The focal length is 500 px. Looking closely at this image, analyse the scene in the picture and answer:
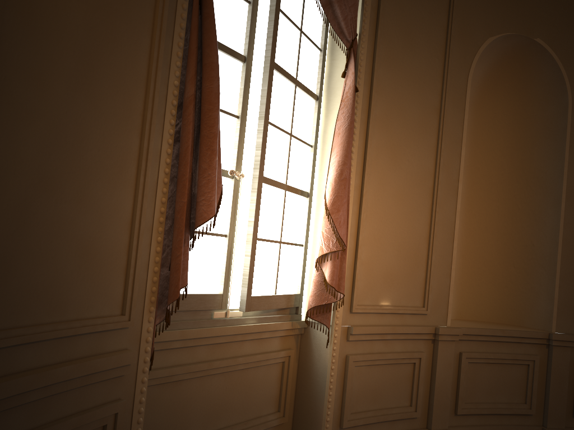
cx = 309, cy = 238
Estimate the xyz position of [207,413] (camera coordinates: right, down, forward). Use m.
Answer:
(-0.53, 0.91, 2.57)

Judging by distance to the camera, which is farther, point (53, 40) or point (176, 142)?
point (176, 142)

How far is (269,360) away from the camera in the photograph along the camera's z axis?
2915 mm

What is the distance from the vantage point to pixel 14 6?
1284 mm

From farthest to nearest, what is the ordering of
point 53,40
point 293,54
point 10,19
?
point 293,54, point 53,40, point 10,19

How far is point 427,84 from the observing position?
136 inches

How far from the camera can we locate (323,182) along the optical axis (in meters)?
3.17

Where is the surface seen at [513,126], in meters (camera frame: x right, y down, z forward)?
(1.73, -0.94, 4.22)

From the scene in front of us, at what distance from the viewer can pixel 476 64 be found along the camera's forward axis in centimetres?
400

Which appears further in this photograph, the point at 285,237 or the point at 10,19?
the point at 285,237

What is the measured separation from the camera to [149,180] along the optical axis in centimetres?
184

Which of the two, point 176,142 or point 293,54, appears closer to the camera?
point 176,142

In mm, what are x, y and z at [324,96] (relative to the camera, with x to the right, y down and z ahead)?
(97, -922, 3224)

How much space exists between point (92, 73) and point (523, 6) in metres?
3.47

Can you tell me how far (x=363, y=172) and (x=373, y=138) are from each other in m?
0.24

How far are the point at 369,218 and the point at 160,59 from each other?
5.61 feet

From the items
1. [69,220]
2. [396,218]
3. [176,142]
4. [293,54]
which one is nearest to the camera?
[69,220]

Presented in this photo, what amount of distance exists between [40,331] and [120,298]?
36 cm

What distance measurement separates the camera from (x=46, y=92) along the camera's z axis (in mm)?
1412

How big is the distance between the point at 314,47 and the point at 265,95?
70cm

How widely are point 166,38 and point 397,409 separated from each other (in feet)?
8.67

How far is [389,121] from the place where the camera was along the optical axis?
326cm

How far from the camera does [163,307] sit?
2102mm
